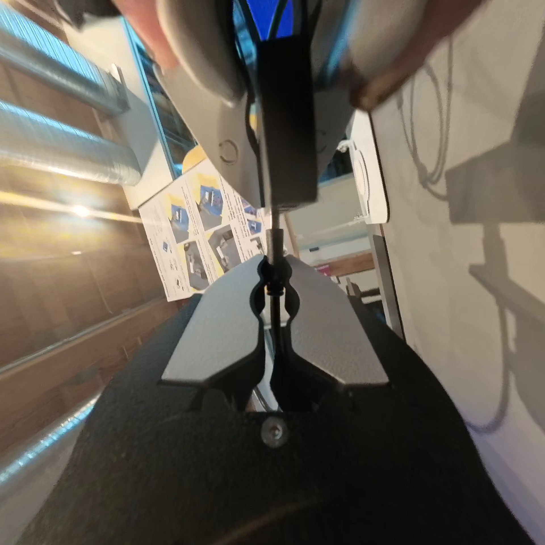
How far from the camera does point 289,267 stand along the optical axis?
11.3cm

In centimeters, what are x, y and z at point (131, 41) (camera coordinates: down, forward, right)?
(-256.2, 254.0, -156.9)

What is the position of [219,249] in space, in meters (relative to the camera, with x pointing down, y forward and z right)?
(-0.053, 0.519, -0.120)

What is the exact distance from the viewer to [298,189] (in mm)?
72

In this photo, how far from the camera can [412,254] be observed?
252 millimetres

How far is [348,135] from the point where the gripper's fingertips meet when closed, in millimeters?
433

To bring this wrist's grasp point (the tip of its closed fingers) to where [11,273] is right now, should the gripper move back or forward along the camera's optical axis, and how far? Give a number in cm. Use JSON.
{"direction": "forward", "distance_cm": 174.5}

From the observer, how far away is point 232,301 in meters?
0.091

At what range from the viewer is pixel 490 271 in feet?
0.419

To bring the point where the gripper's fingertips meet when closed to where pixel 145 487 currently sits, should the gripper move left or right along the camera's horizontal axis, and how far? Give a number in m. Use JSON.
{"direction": "left", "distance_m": 0.024}

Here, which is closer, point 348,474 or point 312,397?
point 348,474

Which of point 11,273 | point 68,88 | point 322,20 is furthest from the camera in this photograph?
point 68,88

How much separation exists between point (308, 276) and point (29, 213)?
9.893 ft

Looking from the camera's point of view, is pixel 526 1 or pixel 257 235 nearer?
pixel 526 1

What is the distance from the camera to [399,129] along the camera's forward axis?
0.206 meters

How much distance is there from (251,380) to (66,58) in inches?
136.62

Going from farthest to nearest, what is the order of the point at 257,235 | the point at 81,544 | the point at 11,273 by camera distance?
the point at 11,273 → the point at 257,235 → the point at 81,544

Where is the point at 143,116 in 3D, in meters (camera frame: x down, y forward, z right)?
(-1.818, 2.665, -1.501)

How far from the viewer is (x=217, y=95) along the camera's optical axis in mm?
68

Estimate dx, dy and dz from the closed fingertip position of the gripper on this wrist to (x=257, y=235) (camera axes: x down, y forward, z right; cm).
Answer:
(-6.5, 31.4, -3.2)

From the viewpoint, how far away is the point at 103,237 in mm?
2728

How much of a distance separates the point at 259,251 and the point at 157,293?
10.460 ft

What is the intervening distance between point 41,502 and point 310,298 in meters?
2.125

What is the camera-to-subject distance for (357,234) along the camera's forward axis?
365.4cm

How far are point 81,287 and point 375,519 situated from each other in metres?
3.209

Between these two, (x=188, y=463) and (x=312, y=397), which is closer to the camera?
(x=188, y=463)

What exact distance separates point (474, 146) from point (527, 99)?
0.112 ft
